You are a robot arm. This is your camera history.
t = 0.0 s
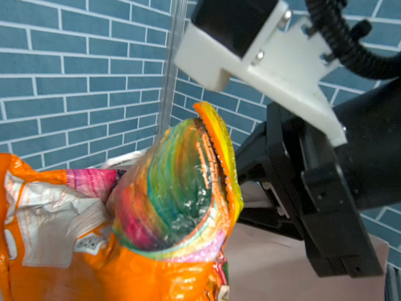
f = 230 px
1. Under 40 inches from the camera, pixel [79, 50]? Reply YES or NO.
YES.
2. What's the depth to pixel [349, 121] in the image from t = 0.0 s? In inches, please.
4.5 inches.
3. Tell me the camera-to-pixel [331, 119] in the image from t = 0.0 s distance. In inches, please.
4.1 inches.
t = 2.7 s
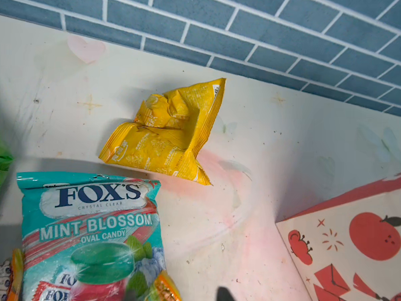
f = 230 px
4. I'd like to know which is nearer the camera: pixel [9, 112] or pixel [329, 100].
Pixel [9, 112].
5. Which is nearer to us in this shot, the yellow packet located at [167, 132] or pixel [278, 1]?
The yellow packet located at [167, 132].
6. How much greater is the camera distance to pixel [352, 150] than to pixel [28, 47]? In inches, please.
6.6 inches.
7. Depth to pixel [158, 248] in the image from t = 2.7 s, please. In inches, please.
7.9 inches.
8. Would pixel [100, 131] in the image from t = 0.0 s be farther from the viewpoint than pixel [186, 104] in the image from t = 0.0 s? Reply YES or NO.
NO.
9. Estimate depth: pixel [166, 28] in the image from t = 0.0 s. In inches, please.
27.8 inches.
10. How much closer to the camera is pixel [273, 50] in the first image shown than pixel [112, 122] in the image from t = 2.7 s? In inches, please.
6.9 inches.
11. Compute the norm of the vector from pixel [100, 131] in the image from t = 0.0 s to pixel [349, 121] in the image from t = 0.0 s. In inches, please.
24.1 inches.
